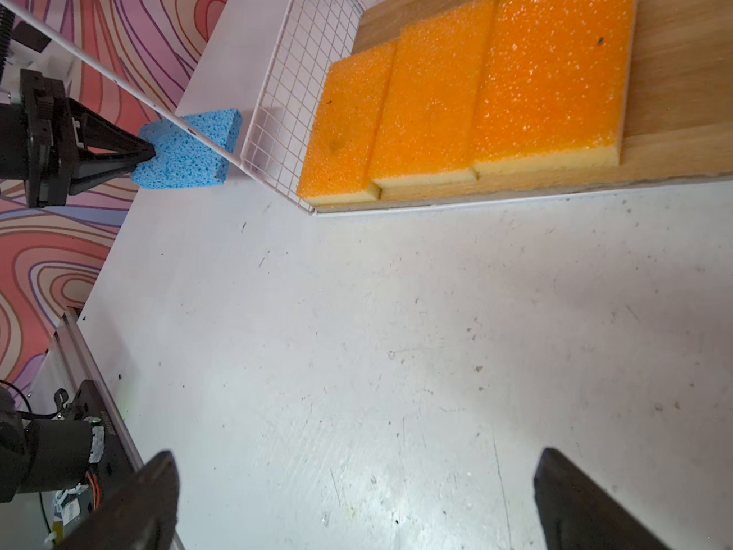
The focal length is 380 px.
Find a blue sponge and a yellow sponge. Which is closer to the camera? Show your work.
Blue sponge: at (187, 166), depth: about 35.9 cm
Yellow sponge: at (423, 151), depth: about 23.1 cm
Depths: 23.1 < 35.9
Answer: yellow sponge
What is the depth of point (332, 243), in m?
0.302
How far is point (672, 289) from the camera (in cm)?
16.5
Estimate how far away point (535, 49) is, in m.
0.205
